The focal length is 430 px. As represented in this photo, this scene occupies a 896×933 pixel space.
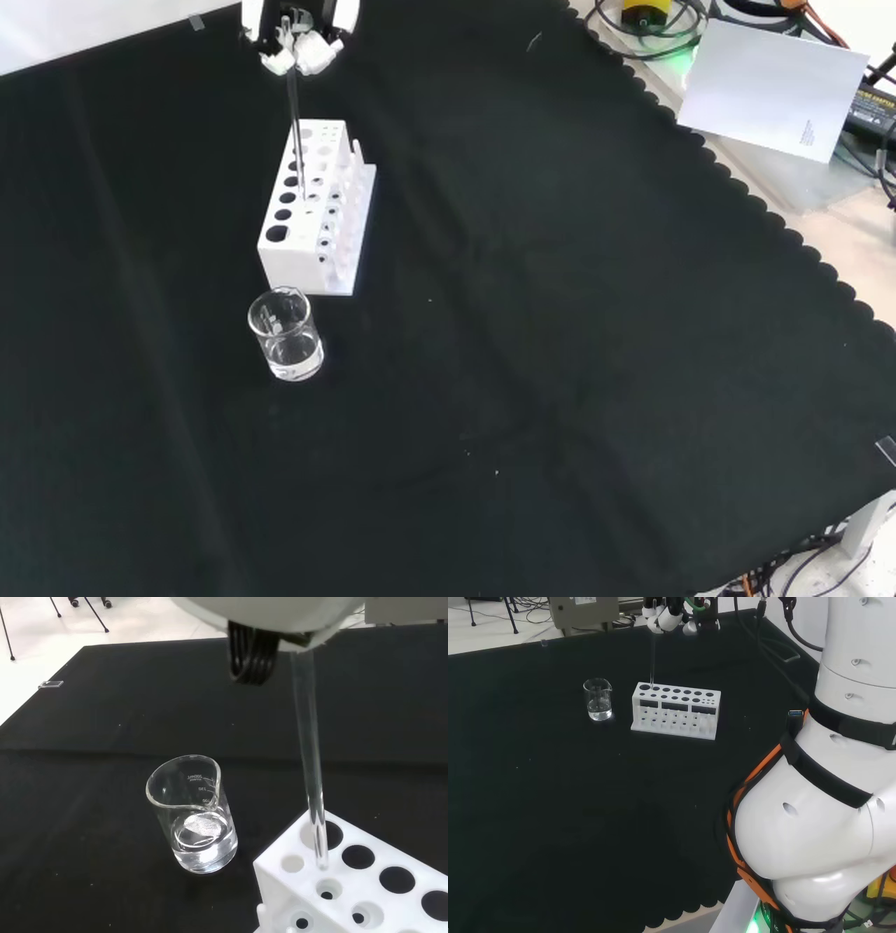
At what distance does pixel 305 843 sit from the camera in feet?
1.011

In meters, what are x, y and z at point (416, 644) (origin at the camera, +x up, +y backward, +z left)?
(0.185, -0.656, -0.289)

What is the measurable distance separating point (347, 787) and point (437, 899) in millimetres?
206

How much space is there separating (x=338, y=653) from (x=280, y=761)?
0.266 metres

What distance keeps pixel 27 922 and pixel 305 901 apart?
28.3 centimetres

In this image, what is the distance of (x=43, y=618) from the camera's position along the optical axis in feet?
11.135

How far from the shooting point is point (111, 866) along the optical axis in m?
0.444

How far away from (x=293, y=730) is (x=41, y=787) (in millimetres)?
339

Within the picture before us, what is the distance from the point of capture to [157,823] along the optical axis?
477 millimetres

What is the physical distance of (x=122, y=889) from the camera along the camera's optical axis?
420 millimetres

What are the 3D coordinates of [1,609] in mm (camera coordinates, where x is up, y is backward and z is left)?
(1393, -3824, 1991)

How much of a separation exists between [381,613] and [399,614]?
80 mm

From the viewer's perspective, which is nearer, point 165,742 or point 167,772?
point 167,772

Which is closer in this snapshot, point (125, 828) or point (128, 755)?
point (125, 828)

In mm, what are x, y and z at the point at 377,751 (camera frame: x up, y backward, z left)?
(16, -496, -175)

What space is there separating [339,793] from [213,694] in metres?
0.287

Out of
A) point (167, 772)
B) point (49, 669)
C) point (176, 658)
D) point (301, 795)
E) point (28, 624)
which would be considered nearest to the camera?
point (167, 772)

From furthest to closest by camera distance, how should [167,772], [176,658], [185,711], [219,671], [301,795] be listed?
1. [176,658]
2. [219,671]
3. [185,711]
4. [301,795]
5. [167,772]

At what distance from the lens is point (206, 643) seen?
807mm

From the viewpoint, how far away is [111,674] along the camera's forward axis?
2.577 ft

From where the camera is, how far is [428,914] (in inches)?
10.49

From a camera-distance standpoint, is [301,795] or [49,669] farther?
[49,669]

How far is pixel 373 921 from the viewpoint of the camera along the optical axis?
26.7cm
